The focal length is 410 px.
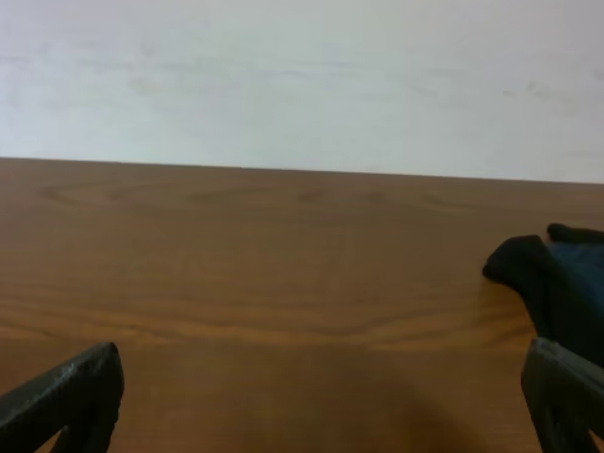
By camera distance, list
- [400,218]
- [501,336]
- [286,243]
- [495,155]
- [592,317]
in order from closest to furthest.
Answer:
[592,317] → [501,336] → [286,243] → [400,218] → [495,155]

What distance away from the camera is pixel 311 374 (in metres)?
0.30

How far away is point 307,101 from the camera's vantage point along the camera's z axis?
1.828 ft

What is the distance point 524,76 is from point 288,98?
31.5cm

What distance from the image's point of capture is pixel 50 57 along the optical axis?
1.784 feet

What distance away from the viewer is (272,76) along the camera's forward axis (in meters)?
0.54

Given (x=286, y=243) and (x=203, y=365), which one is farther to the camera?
(x=286, y=243)

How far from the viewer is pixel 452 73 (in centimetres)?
53.0

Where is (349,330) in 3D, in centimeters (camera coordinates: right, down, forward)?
(3.9, 8.6, 33.8)

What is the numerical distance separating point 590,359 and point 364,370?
0.536 ft

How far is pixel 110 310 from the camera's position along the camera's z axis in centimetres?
35.1

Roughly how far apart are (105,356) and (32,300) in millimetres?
329

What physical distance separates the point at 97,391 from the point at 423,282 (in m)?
0.35

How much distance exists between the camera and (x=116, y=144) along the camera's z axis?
1.973ft

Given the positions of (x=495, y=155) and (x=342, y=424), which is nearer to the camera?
(x=342, y=424)

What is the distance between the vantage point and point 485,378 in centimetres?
29.9

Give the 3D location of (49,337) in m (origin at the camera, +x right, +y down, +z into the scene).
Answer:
(-0.195, 0.086, 0.322)

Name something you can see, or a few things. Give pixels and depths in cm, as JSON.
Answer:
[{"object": "plain white wall", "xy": [296, 76], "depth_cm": 54.1}]
